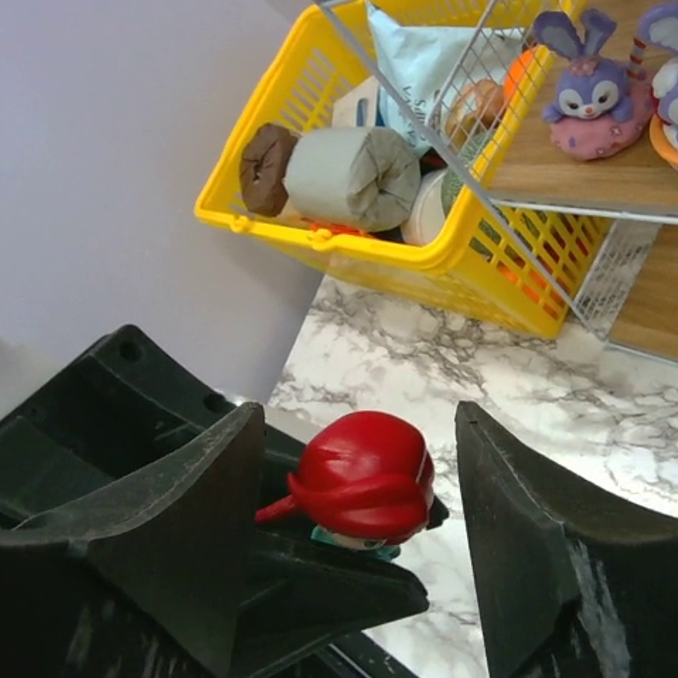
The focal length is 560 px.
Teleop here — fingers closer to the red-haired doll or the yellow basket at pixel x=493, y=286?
the red-haired doll
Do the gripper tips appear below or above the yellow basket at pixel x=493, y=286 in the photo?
below
